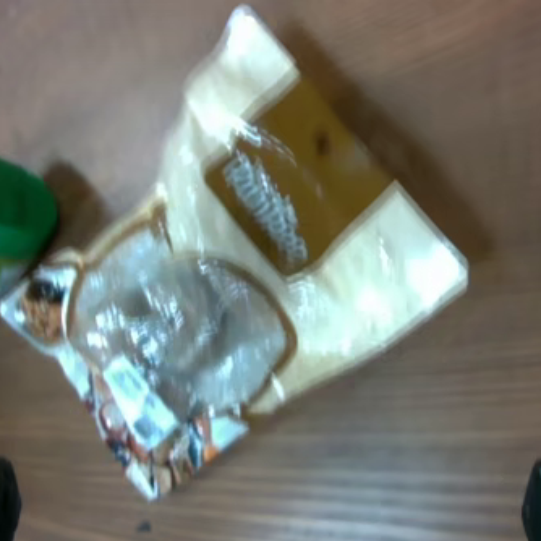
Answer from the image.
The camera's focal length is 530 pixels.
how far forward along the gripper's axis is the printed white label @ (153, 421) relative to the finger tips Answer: 0.154 meters
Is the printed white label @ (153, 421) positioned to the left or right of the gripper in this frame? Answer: left
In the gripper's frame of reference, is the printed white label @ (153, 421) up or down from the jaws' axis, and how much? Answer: down: 0.110 meters
